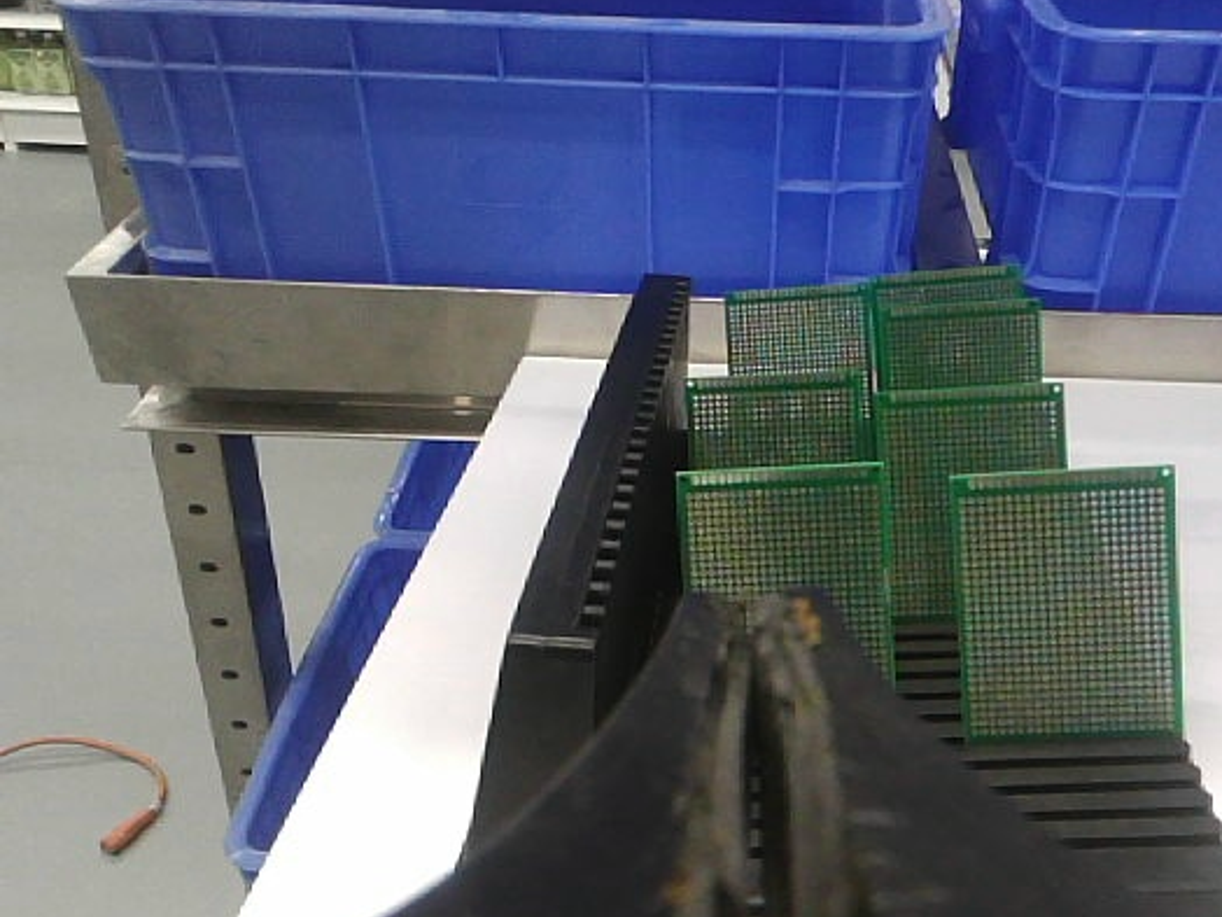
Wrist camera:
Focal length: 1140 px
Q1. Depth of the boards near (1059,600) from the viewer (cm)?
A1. 31.9 cm

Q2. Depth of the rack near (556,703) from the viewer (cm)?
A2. 25.8 cm

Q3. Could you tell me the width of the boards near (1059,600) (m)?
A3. 0.061 m

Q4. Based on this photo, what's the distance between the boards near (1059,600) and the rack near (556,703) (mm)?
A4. 144 mm

